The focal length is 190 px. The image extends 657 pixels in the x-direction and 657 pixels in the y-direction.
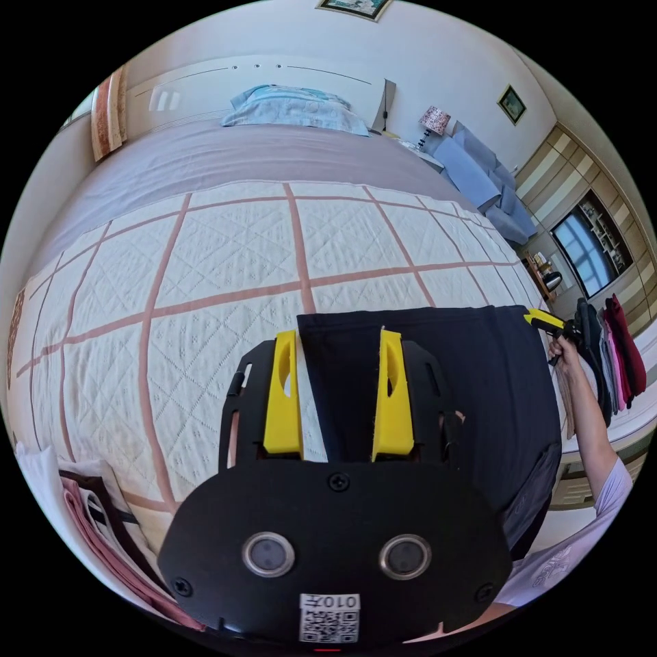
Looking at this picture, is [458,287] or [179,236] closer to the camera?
[179,236]

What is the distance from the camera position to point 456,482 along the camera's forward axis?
0.042 meters

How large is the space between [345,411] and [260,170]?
520 mm

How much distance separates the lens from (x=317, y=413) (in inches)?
7.12

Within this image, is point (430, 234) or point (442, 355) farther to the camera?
point (430, 234)

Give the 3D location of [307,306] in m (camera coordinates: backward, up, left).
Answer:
(-0.223, 0.035, 0.029)

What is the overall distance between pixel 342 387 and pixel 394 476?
0.490ft

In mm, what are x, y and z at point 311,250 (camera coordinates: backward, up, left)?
(-259, 122, 30)

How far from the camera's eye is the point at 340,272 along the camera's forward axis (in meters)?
0.256

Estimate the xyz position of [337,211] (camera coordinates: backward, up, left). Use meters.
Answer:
(-0.316, 0.234, -0.010)

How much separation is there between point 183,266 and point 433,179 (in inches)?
40.46

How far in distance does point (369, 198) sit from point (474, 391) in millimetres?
444

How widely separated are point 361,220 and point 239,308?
0.273 meters

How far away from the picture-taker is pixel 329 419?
0.180 meters

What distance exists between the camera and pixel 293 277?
234 millimetres

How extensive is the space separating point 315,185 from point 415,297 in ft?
1.050

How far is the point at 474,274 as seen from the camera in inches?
14.62

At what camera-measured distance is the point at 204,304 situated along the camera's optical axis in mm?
191

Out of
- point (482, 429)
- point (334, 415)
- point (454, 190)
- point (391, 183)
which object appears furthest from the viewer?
point (454, 190)

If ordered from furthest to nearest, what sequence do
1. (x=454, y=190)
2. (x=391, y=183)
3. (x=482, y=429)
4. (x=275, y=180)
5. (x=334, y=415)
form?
(x=454, y=190)
(x=391, y=183)
(x=275, y=180)
(x=482, y=429)
(x=334, y=415)

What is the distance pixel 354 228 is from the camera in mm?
305

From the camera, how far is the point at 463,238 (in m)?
0.436
